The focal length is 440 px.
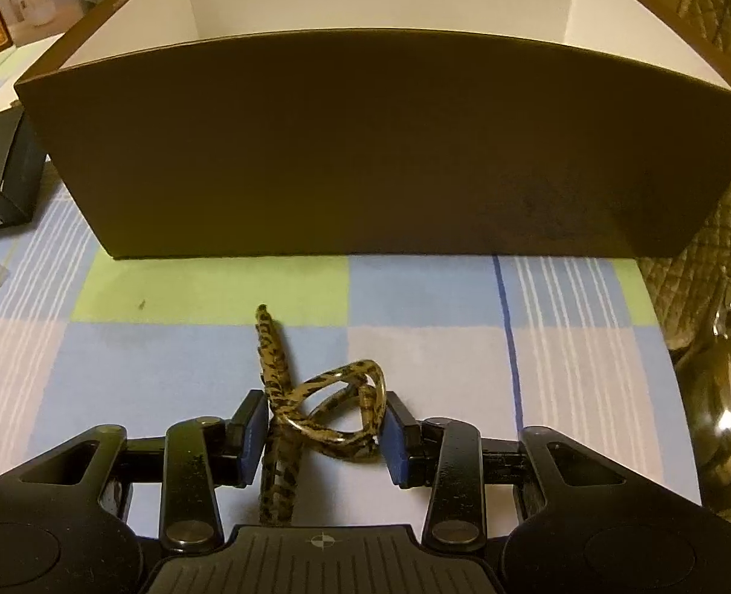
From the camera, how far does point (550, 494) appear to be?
2.58 inches

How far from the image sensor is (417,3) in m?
0.322

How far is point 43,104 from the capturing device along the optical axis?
13.8 cm

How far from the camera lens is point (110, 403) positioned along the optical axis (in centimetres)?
17.8

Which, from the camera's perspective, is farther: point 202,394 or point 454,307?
point 454,307

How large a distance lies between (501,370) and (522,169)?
0.286 ft

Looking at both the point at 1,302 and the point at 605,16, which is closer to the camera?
the point at 1,302

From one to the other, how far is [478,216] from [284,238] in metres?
0.093

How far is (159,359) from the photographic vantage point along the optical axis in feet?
0.631

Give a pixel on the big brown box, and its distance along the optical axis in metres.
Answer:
[383, 141], 0.168 metres

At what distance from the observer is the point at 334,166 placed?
7.03 inches

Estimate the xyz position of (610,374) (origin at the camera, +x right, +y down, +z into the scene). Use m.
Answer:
(0.117, 0.036, 0.191)

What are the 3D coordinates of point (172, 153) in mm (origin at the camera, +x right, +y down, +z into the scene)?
(-79, -60, 168)

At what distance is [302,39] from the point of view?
13.1 centimetres

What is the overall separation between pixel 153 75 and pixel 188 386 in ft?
0.427

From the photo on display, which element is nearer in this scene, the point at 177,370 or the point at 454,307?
the point at 177,370

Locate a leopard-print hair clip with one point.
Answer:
[317,407]

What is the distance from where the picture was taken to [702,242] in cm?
55.2

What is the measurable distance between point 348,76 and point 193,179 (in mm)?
82
